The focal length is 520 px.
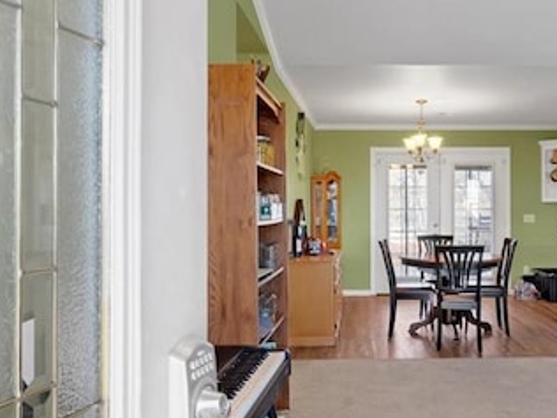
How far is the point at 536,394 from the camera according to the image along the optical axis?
10.3 feet

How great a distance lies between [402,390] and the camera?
133 inches

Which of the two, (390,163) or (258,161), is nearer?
(258,161)

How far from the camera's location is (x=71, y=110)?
1.74ft

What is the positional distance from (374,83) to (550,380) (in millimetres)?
3114

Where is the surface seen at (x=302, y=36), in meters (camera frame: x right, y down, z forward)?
(0.19, -1.26, 3.86)

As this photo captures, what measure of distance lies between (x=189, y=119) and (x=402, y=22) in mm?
3254

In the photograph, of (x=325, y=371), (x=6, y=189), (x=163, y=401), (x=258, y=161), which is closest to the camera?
(x=6, y=189)

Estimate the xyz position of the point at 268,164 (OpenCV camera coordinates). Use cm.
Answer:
(-3, -23, 280)

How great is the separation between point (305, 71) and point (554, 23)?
2.17m

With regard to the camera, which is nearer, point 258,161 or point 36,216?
point 36,216

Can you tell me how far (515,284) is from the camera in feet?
23.1

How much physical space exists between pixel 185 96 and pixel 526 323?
5422mm

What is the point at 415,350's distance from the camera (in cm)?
439

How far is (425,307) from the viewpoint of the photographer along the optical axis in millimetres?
5649

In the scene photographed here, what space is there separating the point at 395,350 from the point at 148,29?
13.9 ft

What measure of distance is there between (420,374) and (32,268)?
3586 millimetres

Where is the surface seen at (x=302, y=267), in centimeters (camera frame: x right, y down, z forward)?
(24, 52, 473)

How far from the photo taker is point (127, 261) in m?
0.54

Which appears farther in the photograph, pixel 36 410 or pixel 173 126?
pixel 173 126

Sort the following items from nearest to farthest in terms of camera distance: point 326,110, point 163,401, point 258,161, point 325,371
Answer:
point 163,401
point 258,161
point 325,371
point 326,110

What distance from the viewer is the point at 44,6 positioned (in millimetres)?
506

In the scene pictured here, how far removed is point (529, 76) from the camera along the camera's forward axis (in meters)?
4.64
